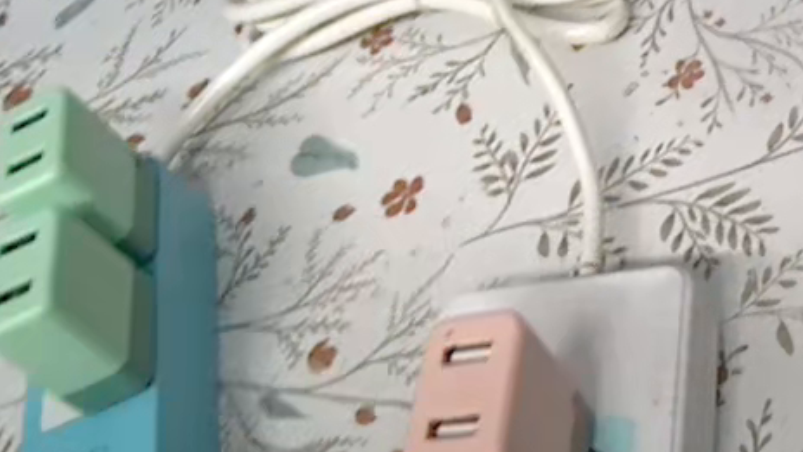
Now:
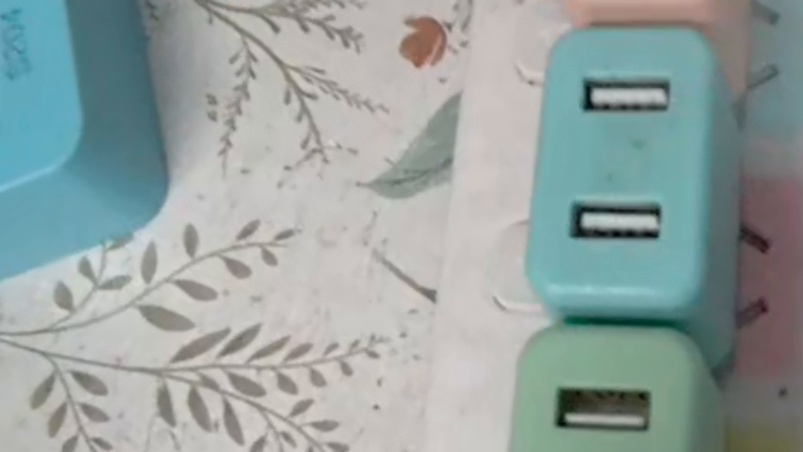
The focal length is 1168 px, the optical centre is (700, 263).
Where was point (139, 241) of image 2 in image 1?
out of view
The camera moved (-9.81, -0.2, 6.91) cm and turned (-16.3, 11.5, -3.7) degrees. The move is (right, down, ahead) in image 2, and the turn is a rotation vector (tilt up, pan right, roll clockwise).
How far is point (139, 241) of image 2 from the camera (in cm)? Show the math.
In image 1: out of view, so can't triangulate
Depth ≈ 25.2 cm
